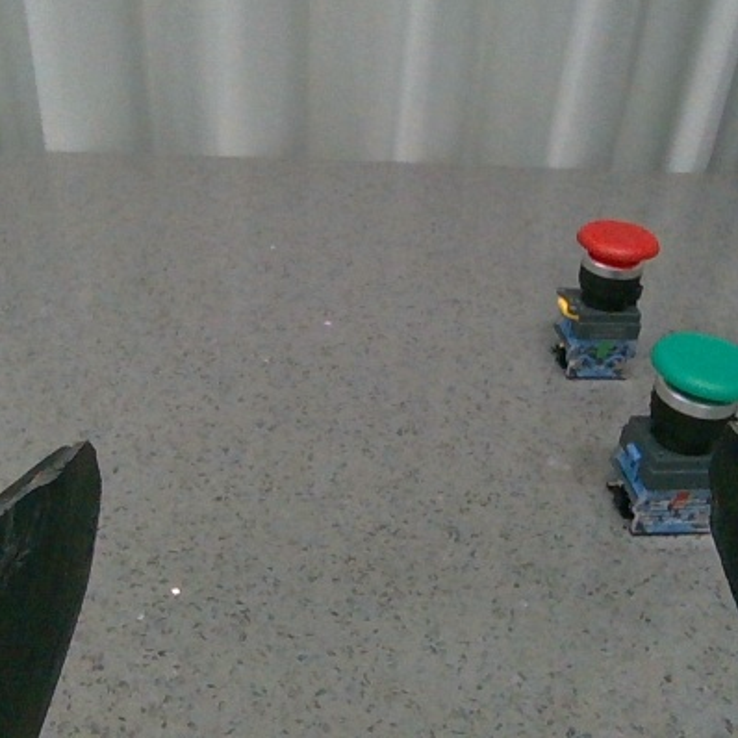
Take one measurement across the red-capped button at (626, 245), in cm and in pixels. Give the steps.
Physical size ≈ 3.6 cm
Edge pixels: (577, 234), (655, 253)
Size in the image = √((655 − 577)² + (253 − 234)²) = 80 px
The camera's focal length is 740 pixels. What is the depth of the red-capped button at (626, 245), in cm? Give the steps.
Depth = focal length × physical size ÷ size in the image = 740 × 3.6 ÷ 80 = 33.3 cm
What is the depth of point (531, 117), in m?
0.662
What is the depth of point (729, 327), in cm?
43.3
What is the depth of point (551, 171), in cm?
67.6
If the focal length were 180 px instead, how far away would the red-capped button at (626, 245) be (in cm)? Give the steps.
Depth = focal length × physical size ÷ size in the image = 180 × 3.6 ÷ 80 = 8.1 cm
